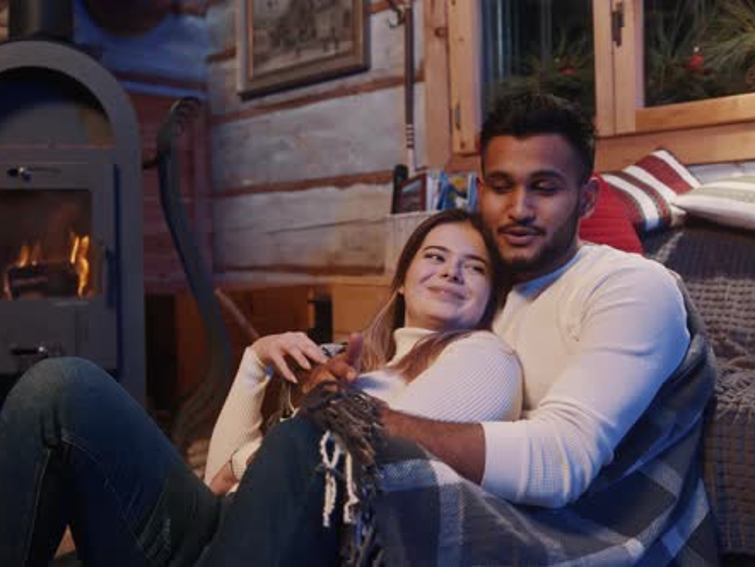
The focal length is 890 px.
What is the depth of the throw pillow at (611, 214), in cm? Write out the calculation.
Opposite edges: (578, 231), (643, 249)
Actual size ≈ 13.9 cm
Apparent size = sqrt((643 - 578)^2 + (249 - 231)^2) = 67 px
Depth = focal length * actual size / apparent size = 890 * 13.9 / 67 = 184.6 cm
